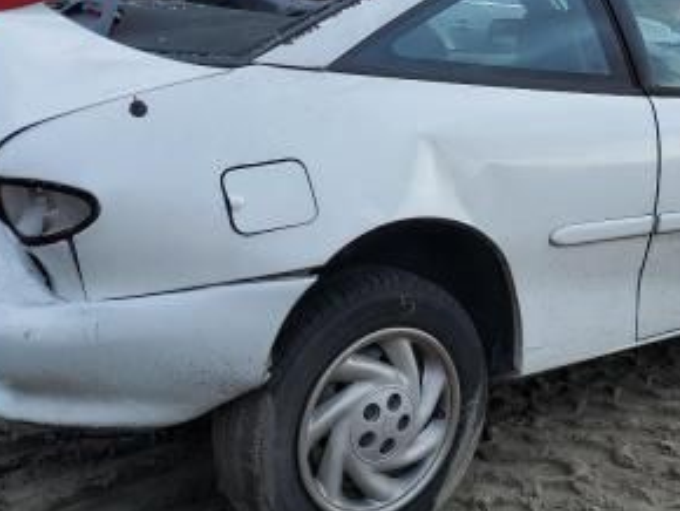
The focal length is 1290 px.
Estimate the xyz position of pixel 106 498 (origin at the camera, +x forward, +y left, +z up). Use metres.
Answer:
(3.65, 0.64, -0.67)

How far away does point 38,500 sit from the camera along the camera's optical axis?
364 cm

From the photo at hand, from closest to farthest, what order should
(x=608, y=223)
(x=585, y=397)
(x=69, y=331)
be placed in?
1. (x=69, y=331)
2. (x=608, y=223)
3. (x=585, y=397)

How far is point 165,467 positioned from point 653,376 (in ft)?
5.77

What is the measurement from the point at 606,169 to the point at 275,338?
3.64ft

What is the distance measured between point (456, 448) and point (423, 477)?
0.13m

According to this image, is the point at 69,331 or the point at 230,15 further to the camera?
the point at 230,15

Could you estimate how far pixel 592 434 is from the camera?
4017 mm

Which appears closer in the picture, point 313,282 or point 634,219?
point 313,282

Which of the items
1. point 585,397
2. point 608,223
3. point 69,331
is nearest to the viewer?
point 69,331

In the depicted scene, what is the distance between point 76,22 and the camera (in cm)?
374

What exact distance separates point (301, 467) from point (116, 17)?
56.5 inches

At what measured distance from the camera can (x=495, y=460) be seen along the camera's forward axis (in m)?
3.84

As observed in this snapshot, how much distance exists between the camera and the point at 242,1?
3.95 metres

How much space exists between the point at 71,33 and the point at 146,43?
0.24m

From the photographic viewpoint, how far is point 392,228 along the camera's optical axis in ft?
10.3

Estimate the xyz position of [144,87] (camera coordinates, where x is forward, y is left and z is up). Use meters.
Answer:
(3.04, 0.46, 0.39)

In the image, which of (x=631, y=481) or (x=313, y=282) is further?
(x=631, y=481)

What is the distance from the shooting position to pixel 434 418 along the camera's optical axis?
3.39m

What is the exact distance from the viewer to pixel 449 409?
3378 millimetres

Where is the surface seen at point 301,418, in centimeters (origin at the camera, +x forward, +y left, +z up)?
(307, 9, -38)

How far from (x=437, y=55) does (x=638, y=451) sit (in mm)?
1405

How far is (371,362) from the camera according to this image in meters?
3.21
